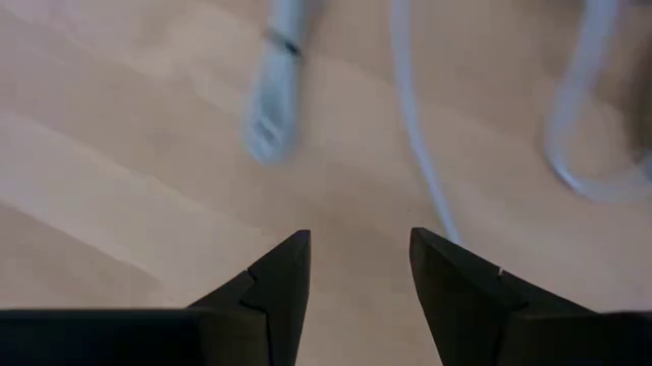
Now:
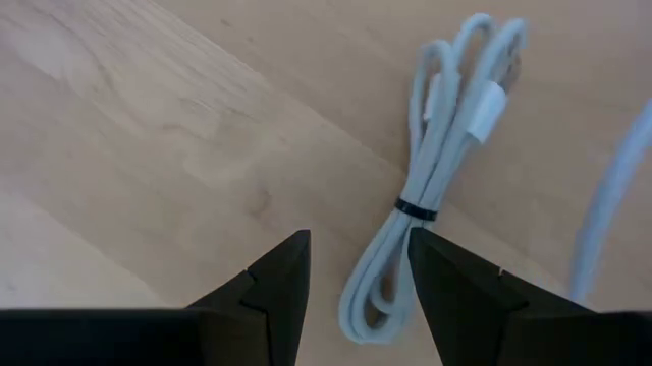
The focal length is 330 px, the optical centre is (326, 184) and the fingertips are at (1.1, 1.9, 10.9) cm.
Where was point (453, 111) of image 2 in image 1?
out of view
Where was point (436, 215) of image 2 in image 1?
[300, 49]
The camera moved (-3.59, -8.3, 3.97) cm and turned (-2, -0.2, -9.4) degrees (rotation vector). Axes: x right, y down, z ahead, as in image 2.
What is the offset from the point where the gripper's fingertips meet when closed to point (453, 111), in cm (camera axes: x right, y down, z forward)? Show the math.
Same point in image 1: out of view, so can't triangulate
Depth ≈ 10.9 cm
Right of the camera = (x - centre x) × depth / focal length = (453 - 326) × 10.9 / 330 = 4.2 cm
Down from the camera = (y - centre y) × depth / focal length = (111 - 184) × 10.9 / 330 = -2.4 cm
From the fingertips = (right, down, depth) - fingertips = (4.2, -2.4, 10.9) - (1.1, 1.9, 10.9) = (3.1, -4.3, 0.0) cm
Between the fingers? no
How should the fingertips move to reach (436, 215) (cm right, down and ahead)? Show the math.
Same point in image 1: (300, 49)
Lens distortion: small
Corrected for the turn = (300, 49) rotated by (2, 0.2, 9.4) degrees = (324, 33)
Parallax in y = 33 - 215 = -182 px
Pixels from centre = 33 - 184 = -151 px
Depth = (focal length × move down - pixels from centre × move ahead) / parallax = (330 × (-8.3) - (-151) × 3.97) / (-182) = (-2739 - (-599.47)) / (-182) = -2139.53 / (-182) = 11.8 cm
Right of the camera = (x - centre x) × depth / focal length = (436 - 326) × 11.8 / 330 = 3.9 cm
Down from the camera = (y - centre y) × depth / focal length = (215 - 184) × 11.8 / 330 = 1.1 cm
From the fingertips = (right, down, depth) - fingertips = (3.9, 1.1, 11.8) - (1.1, 1.9, 10.9) = (2.8, -0.8, 0.9) cm
Between the fingers? maybe
